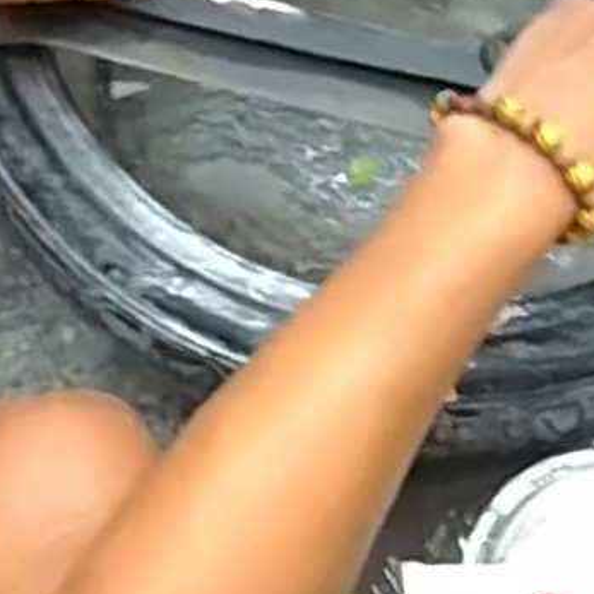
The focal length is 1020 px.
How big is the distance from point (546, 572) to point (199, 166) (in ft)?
1.437

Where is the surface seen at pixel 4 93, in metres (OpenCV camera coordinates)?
(-0.164, -0.115, 0.580)

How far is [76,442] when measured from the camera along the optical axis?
37.2 cm

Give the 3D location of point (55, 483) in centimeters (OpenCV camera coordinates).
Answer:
(-8.3, 6.4, 36.7)

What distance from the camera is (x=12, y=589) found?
0.362 meters

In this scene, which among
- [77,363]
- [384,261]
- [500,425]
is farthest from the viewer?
[77,363]

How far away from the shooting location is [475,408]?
53.4 cm

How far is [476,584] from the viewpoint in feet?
1.753

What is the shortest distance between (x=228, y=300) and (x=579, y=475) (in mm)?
215

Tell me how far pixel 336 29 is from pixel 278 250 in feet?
0.937

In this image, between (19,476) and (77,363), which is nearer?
(19,476)

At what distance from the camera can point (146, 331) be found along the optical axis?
1.829 feet

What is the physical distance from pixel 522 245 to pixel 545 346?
20.0cm

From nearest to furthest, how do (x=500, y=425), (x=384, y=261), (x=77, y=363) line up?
(x=384, y=261)
(x=500, y=425)
(x=77, y=363)

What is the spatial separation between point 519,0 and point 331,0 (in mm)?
160

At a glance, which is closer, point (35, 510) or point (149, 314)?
point (35, 510)

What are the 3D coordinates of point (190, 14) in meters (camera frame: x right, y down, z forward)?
(-0.059, -0.157, 0.563)

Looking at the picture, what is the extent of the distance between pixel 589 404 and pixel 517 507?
0.251 ft

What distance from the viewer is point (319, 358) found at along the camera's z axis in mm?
330

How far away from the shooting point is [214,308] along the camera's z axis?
1.774ft

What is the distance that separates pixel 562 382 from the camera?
52.5cm

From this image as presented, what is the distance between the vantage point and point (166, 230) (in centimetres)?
56.3
